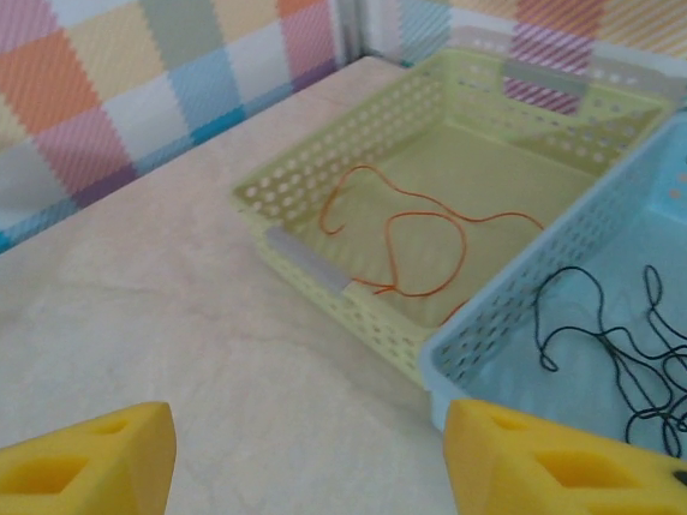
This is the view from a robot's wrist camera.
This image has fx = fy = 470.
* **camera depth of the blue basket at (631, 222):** 38 centimetres
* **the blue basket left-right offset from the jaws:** right 26 centimetres
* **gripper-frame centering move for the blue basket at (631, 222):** right 26 centimetres and down 8 centimetres
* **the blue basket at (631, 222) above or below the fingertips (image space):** above
